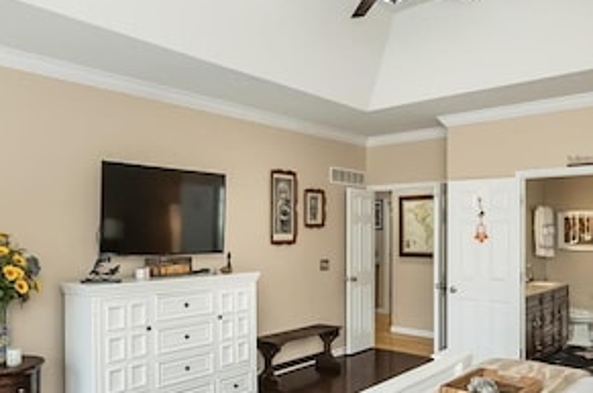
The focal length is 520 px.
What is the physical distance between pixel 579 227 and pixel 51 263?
6.91 metres

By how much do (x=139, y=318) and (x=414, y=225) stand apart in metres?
4.90

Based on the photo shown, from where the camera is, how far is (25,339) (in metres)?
3.39

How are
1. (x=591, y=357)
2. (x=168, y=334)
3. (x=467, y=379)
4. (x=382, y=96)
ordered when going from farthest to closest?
(x=591, y=357) → (x=382, y=96) → (x=168, y=334) → (x=467, y=379)

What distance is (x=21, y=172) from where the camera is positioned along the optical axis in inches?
137

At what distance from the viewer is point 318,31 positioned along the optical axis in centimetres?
440

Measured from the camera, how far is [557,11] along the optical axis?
422 cm

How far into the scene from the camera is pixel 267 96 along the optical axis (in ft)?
15.7

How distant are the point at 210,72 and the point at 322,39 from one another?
3.39 feet

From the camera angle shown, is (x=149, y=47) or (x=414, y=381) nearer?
(x=414, y=381)

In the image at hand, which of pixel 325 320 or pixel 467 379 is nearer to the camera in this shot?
pixel 467 379

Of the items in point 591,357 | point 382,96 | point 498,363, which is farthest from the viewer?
point 591,357

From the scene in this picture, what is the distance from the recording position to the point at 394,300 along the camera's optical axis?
754 cm

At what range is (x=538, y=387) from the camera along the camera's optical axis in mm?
2576

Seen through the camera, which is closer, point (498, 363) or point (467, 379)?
point (467, 379)

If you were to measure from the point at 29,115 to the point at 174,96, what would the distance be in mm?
1272

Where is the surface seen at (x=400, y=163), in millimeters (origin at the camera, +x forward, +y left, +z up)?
(6665, -1253, 373)

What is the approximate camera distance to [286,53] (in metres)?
4.29

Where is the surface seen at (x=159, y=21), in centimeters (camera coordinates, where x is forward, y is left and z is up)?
(338, 89, 111)

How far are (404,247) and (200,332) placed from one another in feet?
14.1

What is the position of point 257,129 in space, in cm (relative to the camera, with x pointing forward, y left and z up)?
(537, 42, 66)

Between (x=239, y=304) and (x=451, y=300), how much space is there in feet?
8.04

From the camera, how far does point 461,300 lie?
5.49m
